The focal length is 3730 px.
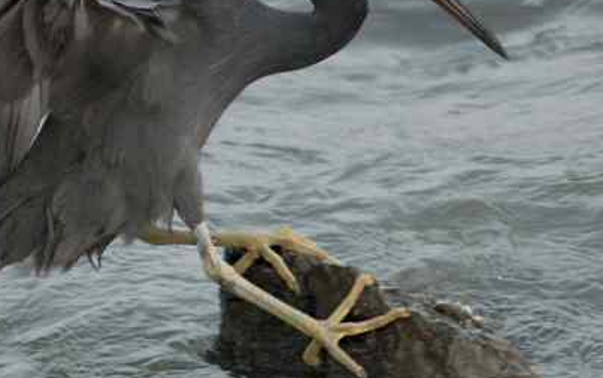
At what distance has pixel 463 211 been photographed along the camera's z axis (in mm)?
12643

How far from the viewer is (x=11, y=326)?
451 inches

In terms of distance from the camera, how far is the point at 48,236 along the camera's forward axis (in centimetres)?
1079

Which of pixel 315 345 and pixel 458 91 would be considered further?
pixel 458 91

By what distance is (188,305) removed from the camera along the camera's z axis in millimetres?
11555

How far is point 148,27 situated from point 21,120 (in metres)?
0.42

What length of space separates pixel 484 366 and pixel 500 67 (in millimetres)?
5919

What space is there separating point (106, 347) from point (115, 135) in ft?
2.74

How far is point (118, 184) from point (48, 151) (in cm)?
23

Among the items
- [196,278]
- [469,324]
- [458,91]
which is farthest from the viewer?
[458,91]

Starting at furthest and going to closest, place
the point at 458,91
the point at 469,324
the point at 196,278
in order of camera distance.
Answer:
the point at 458,91, the point at 196,278, the point at 469,324

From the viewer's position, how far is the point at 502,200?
1279 cm

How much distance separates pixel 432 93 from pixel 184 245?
9.75 feet

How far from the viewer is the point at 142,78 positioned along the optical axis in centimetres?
1043

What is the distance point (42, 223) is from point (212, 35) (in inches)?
29.1

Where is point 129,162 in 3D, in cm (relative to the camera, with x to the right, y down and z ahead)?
(-49, -8, 1061)

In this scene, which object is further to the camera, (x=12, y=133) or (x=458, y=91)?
(x=458, y=91)

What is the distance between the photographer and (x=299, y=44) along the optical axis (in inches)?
434

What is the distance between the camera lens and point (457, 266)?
1183 cm

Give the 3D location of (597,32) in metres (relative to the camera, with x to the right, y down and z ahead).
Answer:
(1.25, -0.66, 15.76)

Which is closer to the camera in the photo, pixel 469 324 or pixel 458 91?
pixel 469 324

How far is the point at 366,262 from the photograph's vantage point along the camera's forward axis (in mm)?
12014

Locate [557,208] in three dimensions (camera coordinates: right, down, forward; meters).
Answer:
(0.87, 0.07, 12.67)
